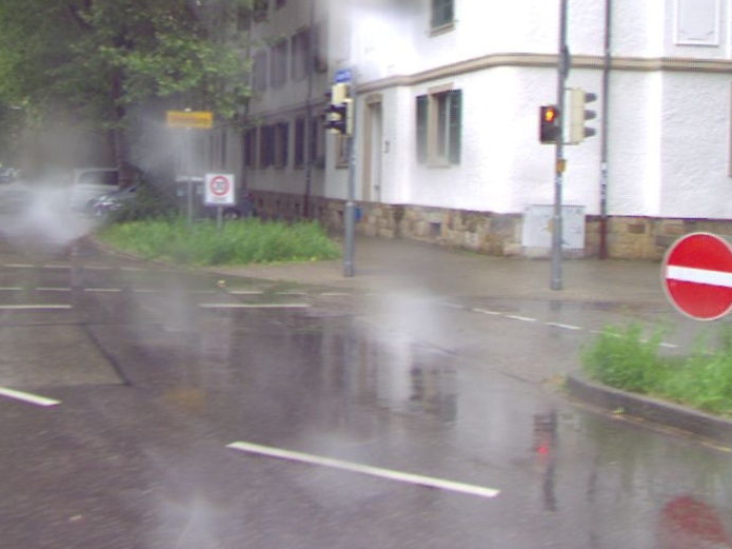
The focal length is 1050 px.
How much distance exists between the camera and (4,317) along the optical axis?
10723 millimetres

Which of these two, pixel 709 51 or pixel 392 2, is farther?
pixel 392 2

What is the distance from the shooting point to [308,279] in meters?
17.8

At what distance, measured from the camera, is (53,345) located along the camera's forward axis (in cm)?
898

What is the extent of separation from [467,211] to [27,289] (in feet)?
36.2

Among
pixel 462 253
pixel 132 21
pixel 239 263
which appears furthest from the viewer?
pixel 132 21

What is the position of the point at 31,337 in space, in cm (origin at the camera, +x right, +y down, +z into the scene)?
(-305, 58, 929)

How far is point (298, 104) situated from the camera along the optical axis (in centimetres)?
3635

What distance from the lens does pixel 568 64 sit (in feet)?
70.3

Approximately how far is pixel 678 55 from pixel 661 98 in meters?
0.86

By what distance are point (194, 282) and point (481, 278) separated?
18.3 feet

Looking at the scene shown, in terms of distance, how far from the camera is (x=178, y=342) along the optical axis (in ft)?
31.6

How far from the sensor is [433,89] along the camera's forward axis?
2462 cm

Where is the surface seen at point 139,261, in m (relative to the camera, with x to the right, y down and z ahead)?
(-4.27, -0.19, 19.51)

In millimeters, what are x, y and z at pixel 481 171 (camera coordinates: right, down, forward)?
(2294, -2052, 22171)

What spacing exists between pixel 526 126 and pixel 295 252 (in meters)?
5.13

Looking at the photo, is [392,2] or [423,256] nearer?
[423,256]

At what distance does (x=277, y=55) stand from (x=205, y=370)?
21391 millimetres

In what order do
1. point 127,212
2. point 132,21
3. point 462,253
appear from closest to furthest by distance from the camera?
point 462,253 → point 132,21 → point 127,212

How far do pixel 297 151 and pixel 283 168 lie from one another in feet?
6.90

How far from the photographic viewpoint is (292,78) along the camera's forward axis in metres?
37.6

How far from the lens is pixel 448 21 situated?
23.6 m
